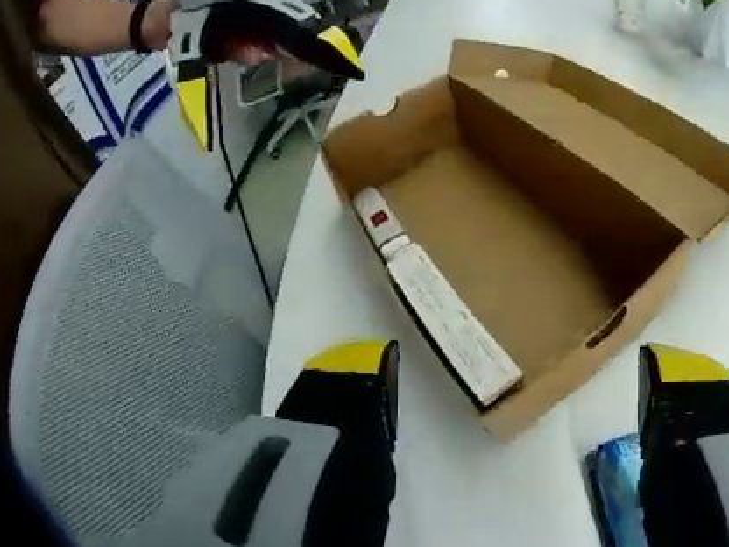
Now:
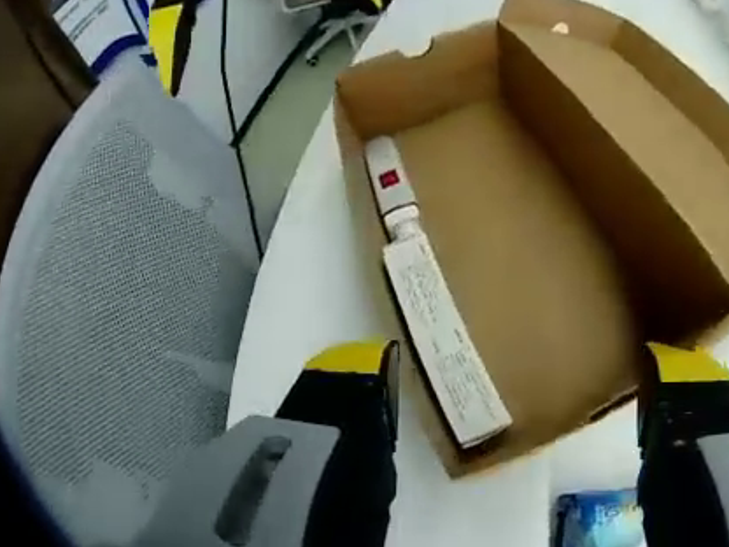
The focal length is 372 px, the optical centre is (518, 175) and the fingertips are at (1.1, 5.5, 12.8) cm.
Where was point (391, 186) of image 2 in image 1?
[382, 224]
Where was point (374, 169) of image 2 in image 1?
[365, 213]
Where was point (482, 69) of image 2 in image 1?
[442, 118]
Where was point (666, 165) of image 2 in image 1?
[613, 160]
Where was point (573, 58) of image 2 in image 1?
[518, 95]
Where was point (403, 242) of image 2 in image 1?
[403, 258]
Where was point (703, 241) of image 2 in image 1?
[650, 203]
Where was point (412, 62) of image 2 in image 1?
[383, 119]
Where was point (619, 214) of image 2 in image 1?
[579, 212]
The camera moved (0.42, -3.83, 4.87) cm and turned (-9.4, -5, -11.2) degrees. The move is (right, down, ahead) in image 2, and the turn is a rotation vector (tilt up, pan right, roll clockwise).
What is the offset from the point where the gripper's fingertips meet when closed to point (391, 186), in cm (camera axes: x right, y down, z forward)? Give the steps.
In image 1: (382, 224)
Lens distortion: small
Corrected for the turn = (382, 224) rotated by (9.4, 5, 11.2) degrees = (417, 139)
Parallax in y = 139 - 186 = -47 px
Pixels from centre = 139 - 175 = -36 px
Depth = (focal length * move down - pixels from centre * move ahead) / parallax = (372 * (-3.83) - (-36) * 4.87) / (-47) = (-1424.76 - (-175.32)) / (-47) = -1249.44 / (-47) = 26.6 cm
Right of the camera ≈ -9.5 cm
Down from the camera ≈ 0.8 cm
Offset = (right, down, depth) - fingertips = (-9.5, 0.8, 26.6) - (1.1, 5.5, 12.8) = (-10.6, -4.7, 13.8) cm
Would closing now pinch that exact spot? no
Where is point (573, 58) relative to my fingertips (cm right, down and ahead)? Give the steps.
In image 1: (518, 95)
Lens distortion: too large to triangulate
Depth ≈ 30.5 cm
Right of the camera ≈ 4.7 cm
Down from the camera ≈ -10.0 cm
Offset = (right, down, depth) - fingertips = (4.7, -10.0, 30.5) - (1.1, 5.5, 12.8) = (3.6, -15.5, 17.7) cm
Would closing now pinch that exact spot? no
